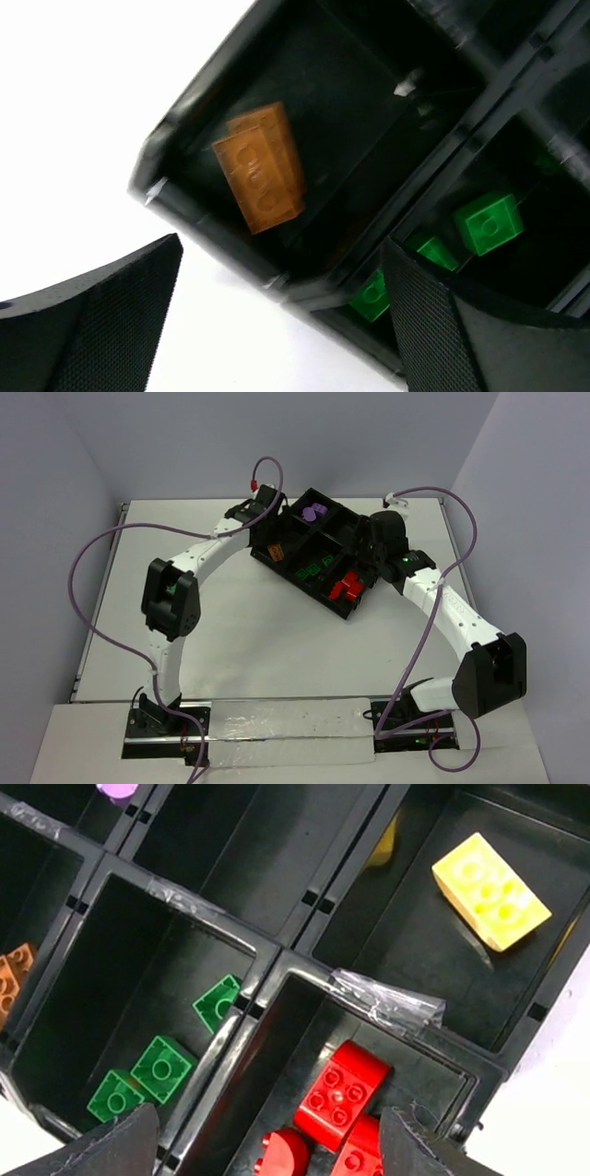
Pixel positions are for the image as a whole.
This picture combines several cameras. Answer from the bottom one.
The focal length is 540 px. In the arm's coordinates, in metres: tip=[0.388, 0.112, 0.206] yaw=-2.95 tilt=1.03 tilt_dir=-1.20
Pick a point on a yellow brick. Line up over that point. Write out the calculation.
Yellow brick: at (490, 891)
Spot straight below the gripper: (360, 1122)
Gap right in the picture ~ 0.074 m
Gap up in the picture ~ 0.129 m
Picture right, in the arm's axes = (cos(yaw), sin(yaw)) = (cos(-2.95), sin(-2.95)) = (-0.982, -0.190)
Picture up, in the arm's axes = (-sin(yaw), cos(yaw)) = (0.190, -0.982)
Move = gap right * picture right + gap up * picture up = 0.074 * (-0.982, -0.190) + 0.129 * (0.190, -0.982) = (-0.048, -0.141) m
New position = tip + move = (0.388, 0.112) + (-0.048, -0.141) = (0.340, -0.029) m
Distance to move = sqrt((-0.048)**2 + (-0.141)**2) = 0.149 m
Lined up to begin with (within 0.02 m)? 0.149 >= 0.02, so no
